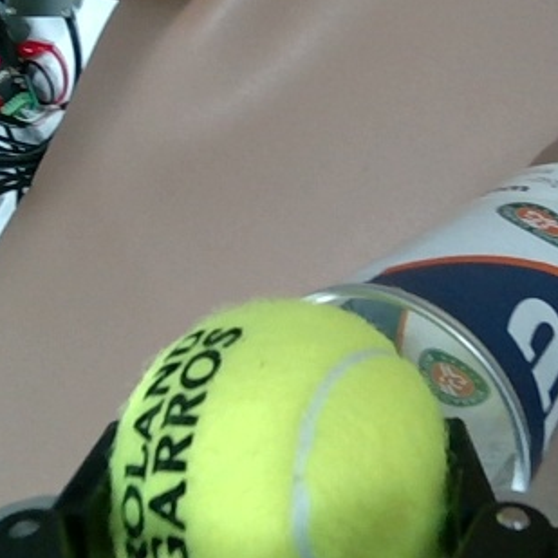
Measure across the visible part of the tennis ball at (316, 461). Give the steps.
True size: about 6.0 cm
Opposite edges: (111, 461), (445, 461)
Size in pixels = 445 - 111 = 334 px
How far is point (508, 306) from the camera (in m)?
0.18
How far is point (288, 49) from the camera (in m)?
0.41
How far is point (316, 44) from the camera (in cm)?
40.0
